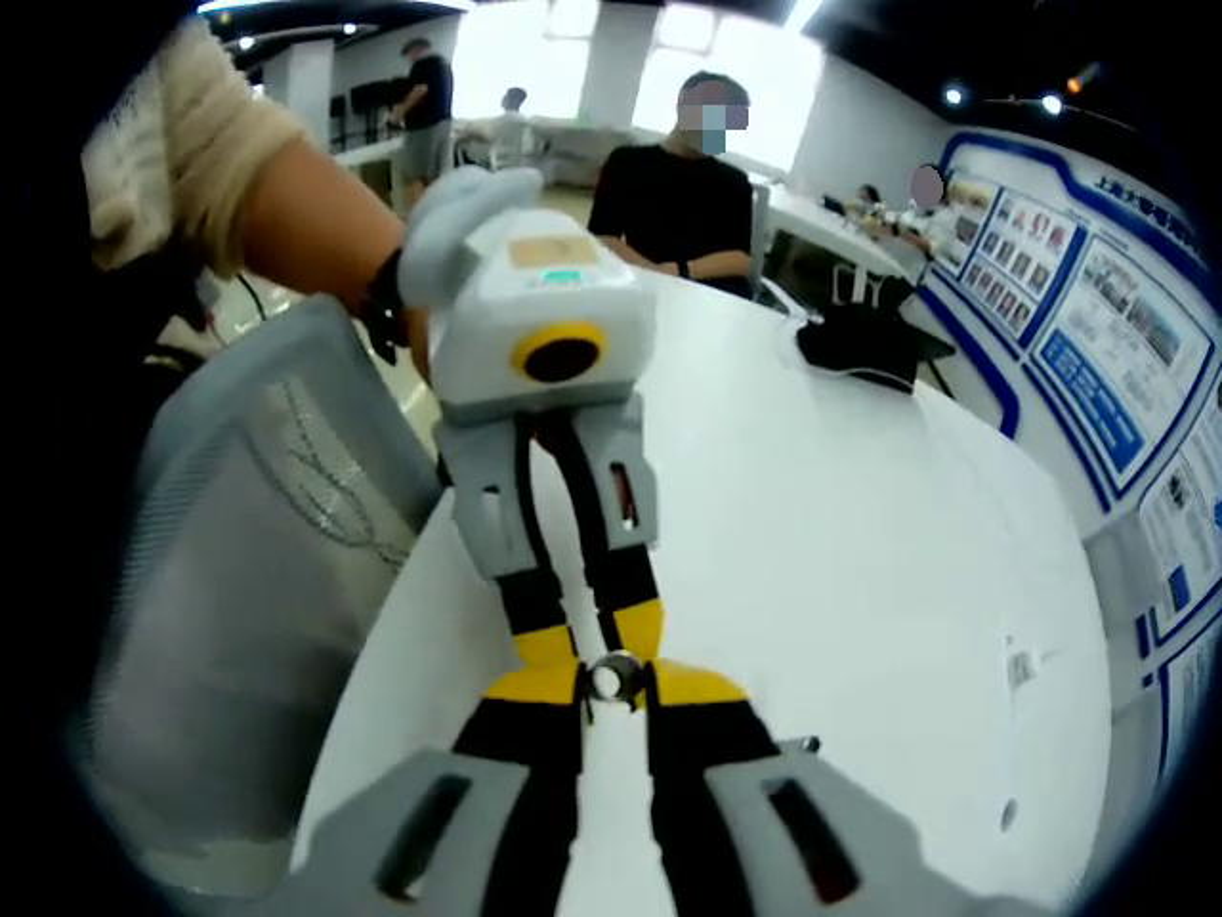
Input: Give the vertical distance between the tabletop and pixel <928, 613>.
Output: 0.0 centimetres.
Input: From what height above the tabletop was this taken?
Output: 23.9 centimetres.
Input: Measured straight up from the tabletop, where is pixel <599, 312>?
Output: 18.2 centimetres.
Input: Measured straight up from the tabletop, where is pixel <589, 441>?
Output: 12.6 centimetres.
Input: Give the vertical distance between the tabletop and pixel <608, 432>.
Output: 12.7 centimetres.
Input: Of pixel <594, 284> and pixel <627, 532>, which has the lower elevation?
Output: Pixel <627, 532>.
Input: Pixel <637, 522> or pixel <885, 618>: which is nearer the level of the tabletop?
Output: Pixel <885, 618>.
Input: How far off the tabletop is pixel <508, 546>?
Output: 10.4 centimetres.
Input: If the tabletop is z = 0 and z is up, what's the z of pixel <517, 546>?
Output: 10.4 centimetres.
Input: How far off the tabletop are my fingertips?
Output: 10.5 centimetres.
